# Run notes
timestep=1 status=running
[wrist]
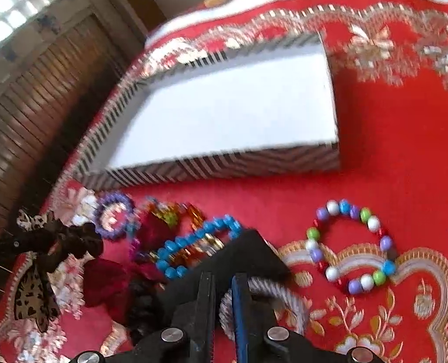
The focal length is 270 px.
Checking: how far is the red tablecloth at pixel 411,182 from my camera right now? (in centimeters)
18.6
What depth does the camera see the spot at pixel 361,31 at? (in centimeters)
34.3
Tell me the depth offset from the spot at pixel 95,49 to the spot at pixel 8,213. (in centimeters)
-20.6
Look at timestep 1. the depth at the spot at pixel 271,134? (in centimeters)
27.9
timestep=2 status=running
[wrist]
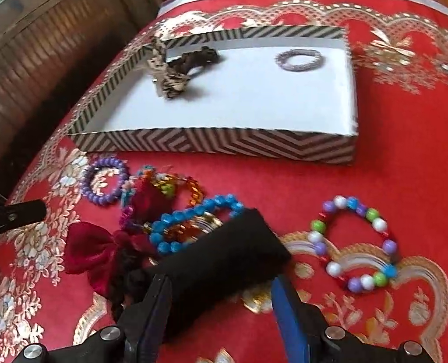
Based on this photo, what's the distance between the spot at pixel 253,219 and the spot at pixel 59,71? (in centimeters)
60.7
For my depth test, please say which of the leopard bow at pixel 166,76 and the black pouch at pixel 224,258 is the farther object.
leopard bow
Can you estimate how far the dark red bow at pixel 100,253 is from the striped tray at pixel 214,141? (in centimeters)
13.9
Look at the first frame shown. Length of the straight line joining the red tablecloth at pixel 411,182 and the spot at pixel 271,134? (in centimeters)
14.8
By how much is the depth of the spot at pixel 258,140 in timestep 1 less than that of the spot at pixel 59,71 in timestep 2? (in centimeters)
24.1
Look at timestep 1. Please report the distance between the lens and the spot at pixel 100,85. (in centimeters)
68.7
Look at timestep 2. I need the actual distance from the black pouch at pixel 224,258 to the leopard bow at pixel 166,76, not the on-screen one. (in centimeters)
27.8
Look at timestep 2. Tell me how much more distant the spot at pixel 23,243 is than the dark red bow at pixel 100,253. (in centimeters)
6.9
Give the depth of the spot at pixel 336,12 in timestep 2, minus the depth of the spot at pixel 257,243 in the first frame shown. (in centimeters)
17.2
